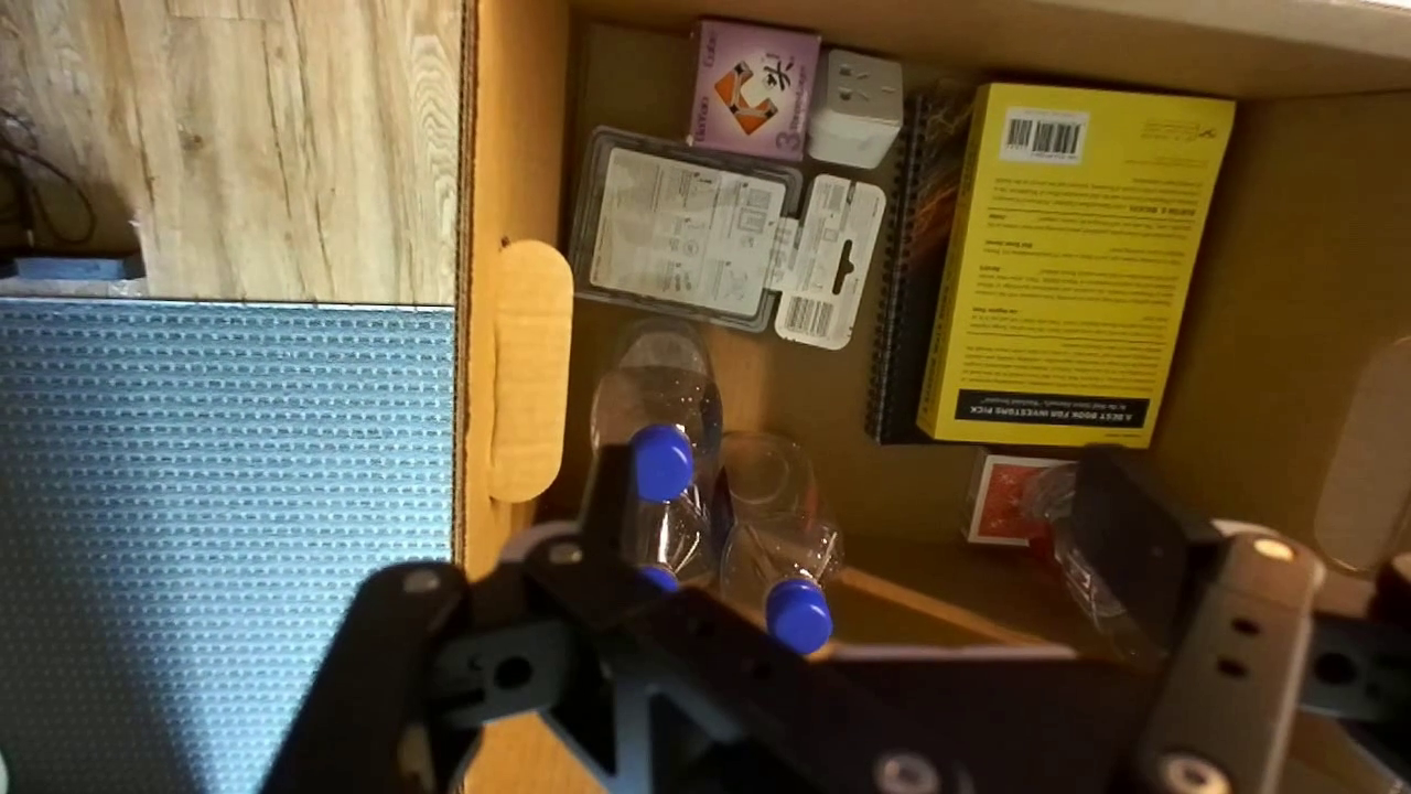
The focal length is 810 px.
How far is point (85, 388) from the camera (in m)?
1.33
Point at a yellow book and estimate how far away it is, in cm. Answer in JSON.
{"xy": [1070, 265], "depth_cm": 47.0}
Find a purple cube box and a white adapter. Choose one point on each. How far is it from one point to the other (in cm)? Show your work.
Purple cube box: pixel (754, 88), depth ≈ 40.9 cm
White adapter: pixel (857, 104), depth ≈ 42.3 cm
Offset across the image ≈ 5.4 cm
Depth offset = 42.3 − 40.9 = 1.4 cm
Total distance = √(offset across the image² + depth offset²) = √(5.4² + 1.4²) = 5.6 cm
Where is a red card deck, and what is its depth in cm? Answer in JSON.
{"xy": [1005, 499], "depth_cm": 54.3}
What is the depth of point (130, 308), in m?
1.29
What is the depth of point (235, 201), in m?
1.26
